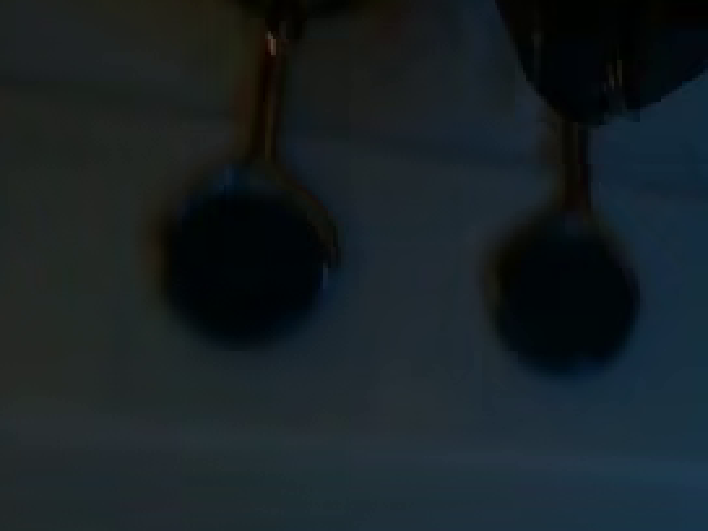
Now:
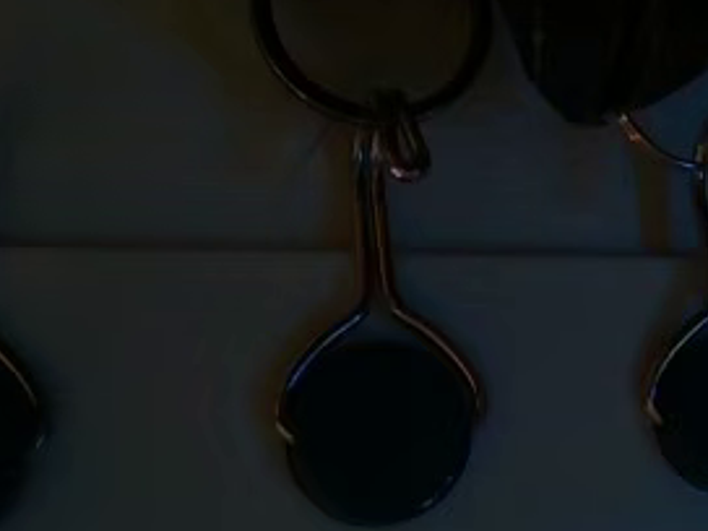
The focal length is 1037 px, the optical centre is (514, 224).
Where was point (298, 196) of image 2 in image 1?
[206, 70]
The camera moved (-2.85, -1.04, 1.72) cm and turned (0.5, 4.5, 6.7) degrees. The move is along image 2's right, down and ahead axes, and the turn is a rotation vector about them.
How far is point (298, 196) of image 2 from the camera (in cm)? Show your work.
In image 1: (206, 70)
Lens distortion: small
Corrected for the turn = (206, 70) rotated by (-0.5, -4.5, -6.7) degrees = (100, 118)
Parallax in x = 100 - 298 = -198 px
Pixels from centre = 100 - 514 = -414 px
Depth = (focal length * move right - pixels from centre * move ahead) / parallax = (1037 * (-2.85) - (-414) * 1.72) / (-198) = (-2955.45 - (-712.08)) / (-198) = -2243.37 / (-198) = 11.3 cm
